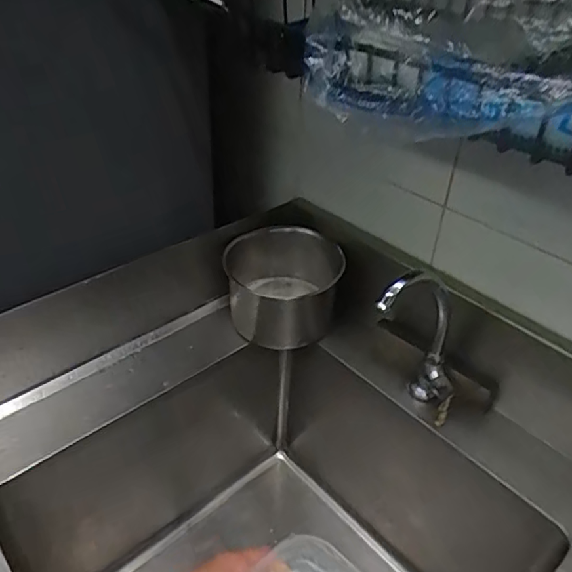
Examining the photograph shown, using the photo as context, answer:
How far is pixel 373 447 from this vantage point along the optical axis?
0.964 metres

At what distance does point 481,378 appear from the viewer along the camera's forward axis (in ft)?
2.480

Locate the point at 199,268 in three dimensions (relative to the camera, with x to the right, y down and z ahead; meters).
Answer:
(-0.143, -0.029, 0.873)

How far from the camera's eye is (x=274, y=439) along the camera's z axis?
3.584ft

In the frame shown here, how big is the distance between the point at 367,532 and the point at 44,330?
2.270ft

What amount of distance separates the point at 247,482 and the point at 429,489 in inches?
14.65

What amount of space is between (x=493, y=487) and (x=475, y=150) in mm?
495

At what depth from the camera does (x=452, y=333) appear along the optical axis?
82.4 cm

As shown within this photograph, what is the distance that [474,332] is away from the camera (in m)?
0.797

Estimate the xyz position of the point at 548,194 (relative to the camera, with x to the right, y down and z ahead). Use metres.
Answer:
(0.344, -0.120, 0.688)

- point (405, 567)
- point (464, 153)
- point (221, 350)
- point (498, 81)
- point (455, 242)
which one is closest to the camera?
point (498, 81)

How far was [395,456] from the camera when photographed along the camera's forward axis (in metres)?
0.926

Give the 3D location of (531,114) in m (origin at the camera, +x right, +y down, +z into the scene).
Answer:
(0.158, -0.111, 0.338)

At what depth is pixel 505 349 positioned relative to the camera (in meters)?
0.761

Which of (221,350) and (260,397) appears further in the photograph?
(260,397)

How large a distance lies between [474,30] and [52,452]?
674 mm

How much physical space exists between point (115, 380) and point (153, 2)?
0.523m

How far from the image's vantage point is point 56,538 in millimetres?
789

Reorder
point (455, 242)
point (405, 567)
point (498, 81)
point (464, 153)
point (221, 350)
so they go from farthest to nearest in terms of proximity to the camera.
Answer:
point (405, 567) → point (221, 350) → point (455, 242) → point (464, 153) → point (498, 81)

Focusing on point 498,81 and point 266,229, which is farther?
point 266,229

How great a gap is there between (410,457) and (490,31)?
0.705 metres

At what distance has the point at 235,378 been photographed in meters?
0.878
